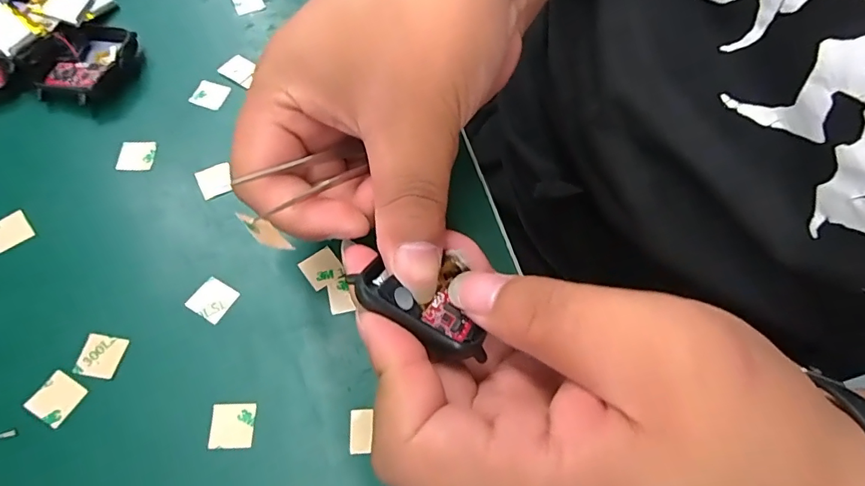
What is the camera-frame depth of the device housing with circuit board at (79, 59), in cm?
22.9
